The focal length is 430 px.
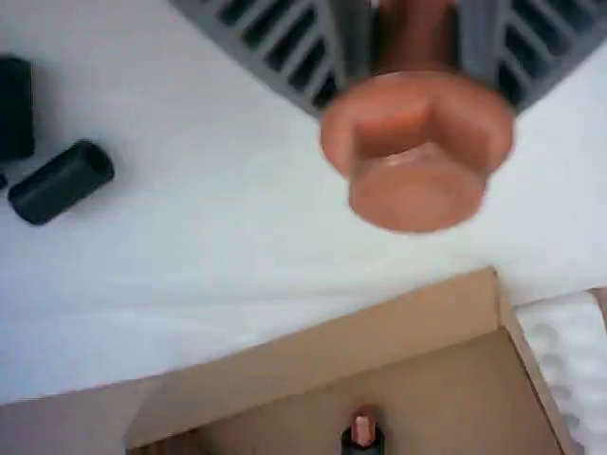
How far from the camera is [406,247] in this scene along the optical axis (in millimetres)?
230

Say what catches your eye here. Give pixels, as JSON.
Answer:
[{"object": "copper bolt", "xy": [416, 152]}]

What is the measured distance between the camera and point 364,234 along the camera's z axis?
232 mm

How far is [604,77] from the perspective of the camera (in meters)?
0.186
